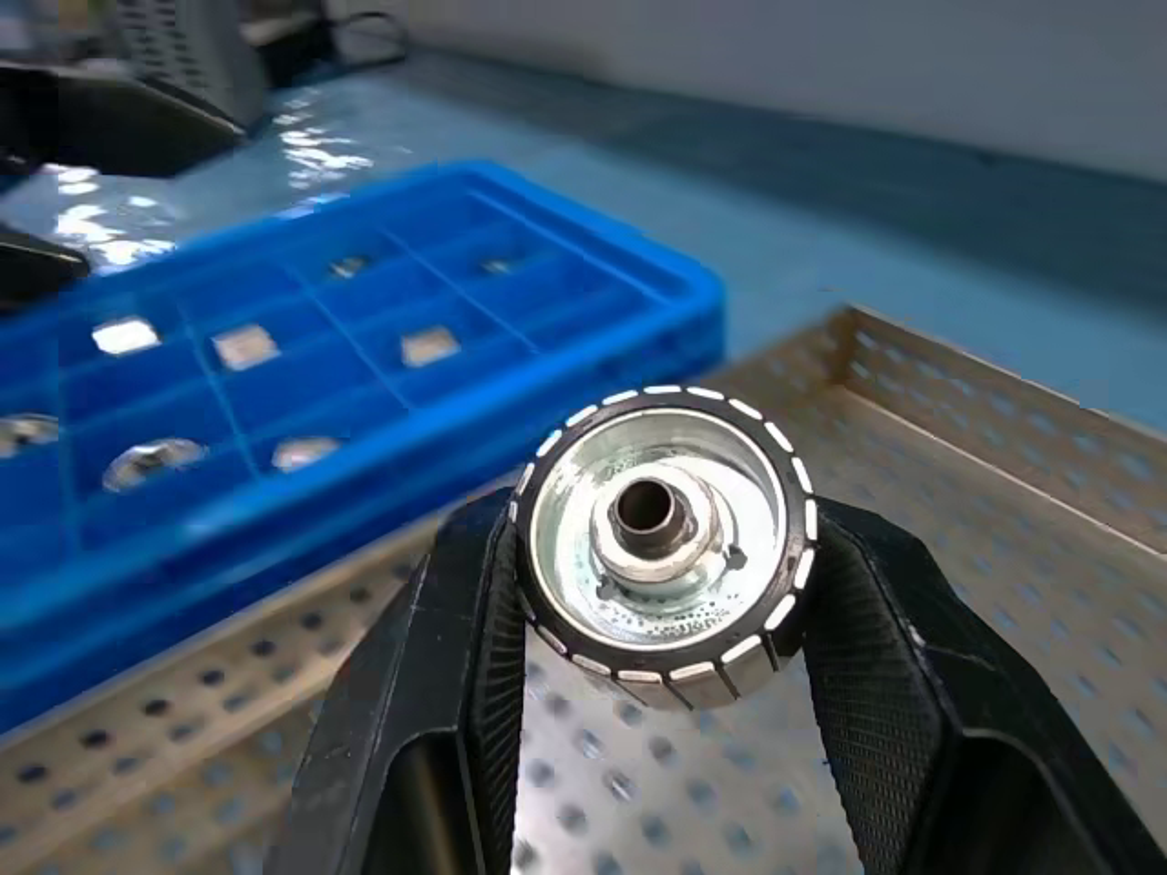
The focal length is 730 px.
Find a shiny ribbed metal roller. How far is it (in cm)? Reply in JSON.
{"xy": [666, 518], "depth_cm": 8.3}
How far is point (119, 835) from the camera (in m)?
0.194
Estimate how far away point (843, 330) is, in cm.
30.5
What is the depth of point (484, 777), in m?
0.063
